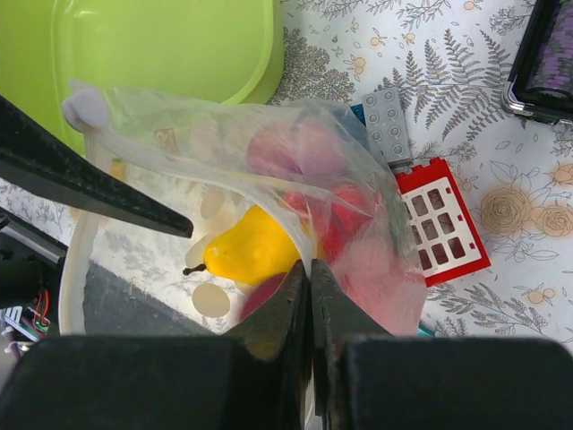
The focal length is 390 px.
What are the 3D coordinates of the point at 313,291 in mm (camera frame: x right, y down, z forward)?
(8, 22, 109)

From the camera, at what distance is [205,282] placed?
25.0 cm

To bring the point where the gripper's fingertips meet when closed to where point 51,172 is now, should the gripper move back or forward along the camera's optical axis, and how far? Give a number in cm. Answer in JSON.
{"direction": "back", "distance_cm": 2.6}

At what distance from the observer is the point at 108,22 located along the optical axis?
51.1 centimetres

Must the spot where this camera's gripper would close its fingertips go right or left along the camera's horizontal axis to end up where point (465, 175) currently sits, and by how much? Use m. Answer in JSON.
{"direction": "right", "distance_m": 0.151}

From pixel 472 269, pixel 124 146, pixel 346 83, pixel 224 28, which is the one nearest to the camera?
pixel 124 146

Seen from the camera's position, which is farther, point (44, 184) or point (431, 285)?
point (431, 285)

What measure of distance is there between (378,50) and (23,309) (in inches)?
22.80

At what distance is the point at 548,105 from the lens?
28.0 cm

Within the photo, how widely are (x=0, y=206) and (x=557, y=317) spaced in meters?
0.712

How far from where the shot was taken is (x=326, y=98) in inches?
15.43

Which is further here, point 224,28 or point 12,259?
point 12,259

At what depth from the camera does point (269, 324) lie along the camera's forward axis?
8.4 cm

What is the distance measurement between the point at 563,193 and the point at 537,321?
0.359 ft

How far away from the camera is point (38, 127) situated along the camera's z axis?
0.122m

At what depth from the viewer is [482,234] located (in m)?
0.331

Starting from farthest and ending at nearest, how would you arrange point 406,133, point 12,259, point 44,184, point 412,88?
point 12,259 > point 412,88 > point 406,133 > point 44,184

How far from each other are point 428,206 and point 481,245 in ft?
0.172

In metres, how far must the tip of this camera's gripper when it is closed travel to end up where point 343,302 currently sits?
0.051

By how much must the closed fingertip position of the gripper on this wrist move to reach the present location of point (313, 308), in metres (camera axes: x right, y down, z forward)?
(-0.002, 0.004, -0.050)

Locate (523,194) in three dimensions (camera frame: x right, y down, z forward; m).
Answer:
(0.204, -0.017, 0.318)

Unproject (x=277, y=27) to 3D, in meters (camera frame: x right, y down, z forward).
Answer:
(-0.008, -0.165, 0.344)

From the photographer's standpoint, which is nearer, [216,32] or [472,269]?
[472,269]

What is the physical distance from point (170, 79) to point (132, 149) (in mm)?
334

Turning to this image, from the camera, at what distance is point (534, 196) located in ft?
1.032

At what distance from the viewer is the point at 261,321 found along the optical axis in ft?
0.283

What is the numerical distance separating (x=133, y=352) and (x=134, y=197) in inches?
4.38
